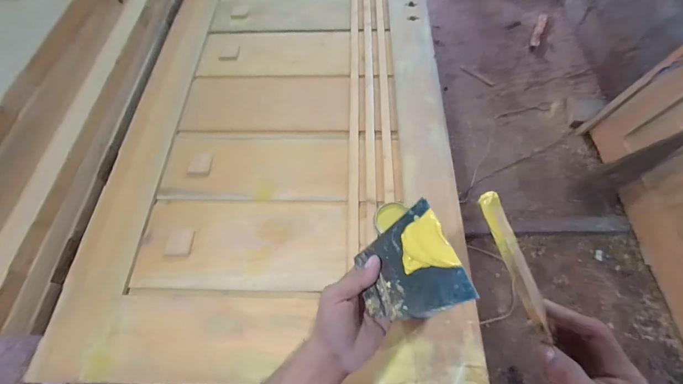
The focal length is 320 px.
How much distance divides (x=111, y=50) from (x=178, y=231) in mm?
594

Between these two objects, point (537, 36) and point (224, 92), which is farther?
point (537, 36)

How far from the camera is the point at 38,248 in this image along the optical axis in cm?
67.1

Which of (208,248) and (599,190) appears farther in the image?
(599,190)

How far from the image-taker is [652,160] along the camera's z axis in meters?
1.537

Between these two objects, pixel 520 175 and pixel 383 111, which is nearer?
pixel 383 111

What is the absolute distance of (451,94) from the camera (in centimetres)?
216.0

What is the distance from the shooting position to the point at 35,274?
660 mm

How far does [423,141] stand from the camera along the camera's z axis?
0.845 meters

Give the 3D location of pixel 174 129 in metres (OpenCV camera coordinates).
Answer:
(-0.462, -0.173, 0.880)

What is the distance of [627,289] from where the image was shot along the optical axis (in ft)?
5.028

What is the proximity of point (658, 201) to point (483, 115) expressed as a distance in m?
0.953

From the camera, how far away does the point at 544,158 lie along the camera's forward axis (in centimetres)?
191.5

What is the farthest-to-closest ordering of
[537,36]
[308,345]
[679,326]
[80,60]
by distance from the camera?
1. [537,36]
2. [679,326]
3. [80,60]
4. [308,345]

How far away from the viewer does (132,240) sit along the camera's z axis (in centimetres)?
73.8

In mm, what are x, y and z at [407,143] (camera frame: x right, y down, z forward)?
(177, -129, 853)

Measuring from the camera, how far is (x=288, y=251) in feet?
2.458

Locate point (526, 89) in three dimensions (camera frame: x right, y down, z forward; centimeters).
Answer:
(123.8, -68.8, 212.6)

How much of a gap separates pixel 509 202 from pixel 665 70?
935 millimetres

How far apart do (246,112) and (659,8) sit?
6.926 feet

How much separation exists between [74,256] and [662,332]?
219.9cm

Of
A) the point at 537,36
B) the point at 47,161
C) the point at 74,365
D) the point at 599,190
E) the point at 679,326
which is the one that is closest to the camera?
the point at 74,365

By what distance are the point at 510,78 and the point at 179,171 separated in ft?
7.109
